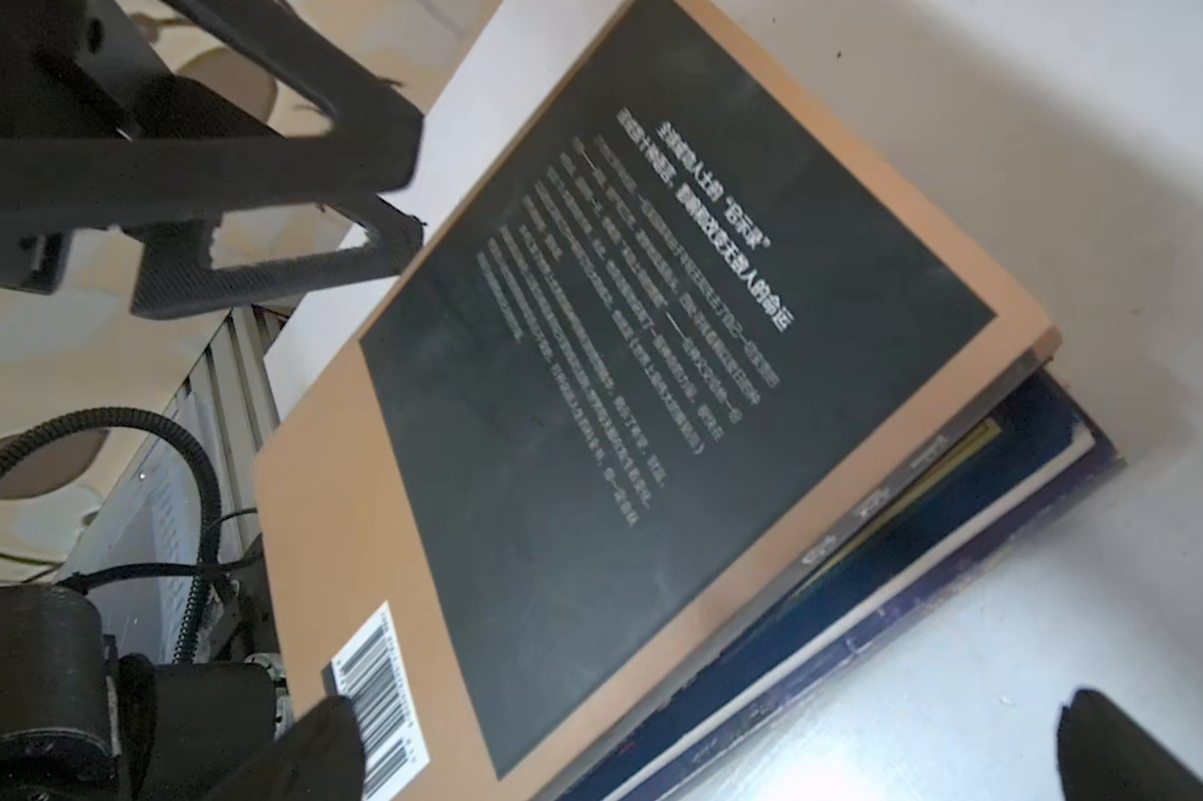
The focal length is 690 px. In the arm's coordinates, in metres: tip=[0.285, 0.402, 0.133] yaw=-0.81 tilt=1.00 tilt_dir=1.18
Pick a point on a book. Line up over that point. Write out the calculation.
Book: at (695, 331)
Where the gripper would land: (932, 709)
Error right in the image: about -0.018 m
Error up in the image: about 0.074 m
Image right, in the arm's axes = (cos(yaw), sin(yaw)) = (cos(-0.81), sin(-0.81)) = (0.689, -0.724)
Image up, in the arm's axes = (-sin(yaw), cos(yaw)) = (0.724, 0.689)
Move = error right * image right + error up * image up = -0.018 * (0.689, -0.724) + 0.074 * (0.724, 0.689) = (0.041, 0.064) m
New position = tip + move = (0.285, 0.402) + (0.041, 0.064) = (0.326, 0.466) m
Length of the move = sqrt(0.041^2 + 0.064^2) = 0.076 m
Lined up to begin with (within 0.02 m)? 0.076 >= 0.02, so no
